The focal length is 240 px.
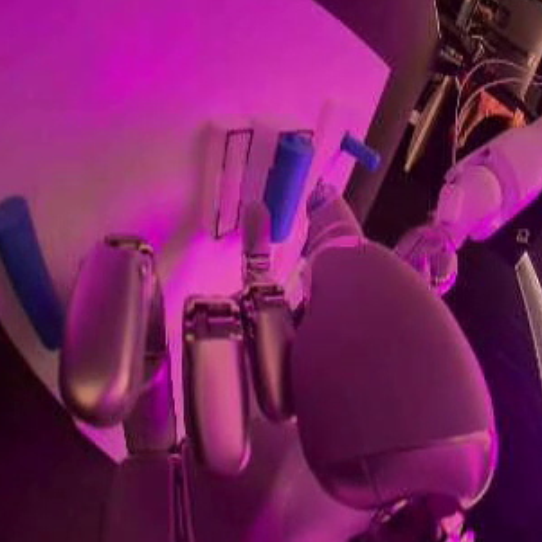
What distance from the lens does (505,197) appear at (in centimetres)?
25.7

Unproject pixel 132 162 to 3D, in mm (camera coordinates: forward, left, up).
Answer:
(89, 58, 35)

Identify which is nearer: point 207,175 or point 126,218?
point 126,218

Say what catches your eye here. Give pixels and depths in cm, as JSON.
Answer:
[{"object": "blue peg", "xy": [287, 184], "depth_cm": 14.7}]

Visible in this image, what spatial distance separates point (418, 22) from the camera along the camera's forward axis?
0.242 m

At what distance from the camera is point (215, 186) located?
0.126 metres

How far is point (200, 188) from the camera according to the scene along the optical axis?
0.128 m

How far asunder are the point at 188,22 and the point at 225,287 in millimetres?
154

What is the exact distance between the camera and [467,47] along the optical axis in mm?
341

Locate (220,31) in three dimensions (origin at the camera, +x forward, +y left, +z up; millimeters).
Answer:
(85, 24, 82)

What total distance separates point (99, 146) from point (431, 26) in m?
0.527

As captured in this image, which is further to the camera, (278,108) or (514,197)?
(514,197)

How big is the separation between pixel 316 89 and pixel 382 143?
0.329 m

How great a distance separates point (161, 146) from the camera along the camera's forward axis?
9.6cm

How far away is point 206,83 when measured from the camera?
9.6cm

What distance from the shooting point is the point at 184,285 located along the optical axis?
0.156 m

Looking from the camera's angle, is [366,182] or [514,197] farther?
[366,182]

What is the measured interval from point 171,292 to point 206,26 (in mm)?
119
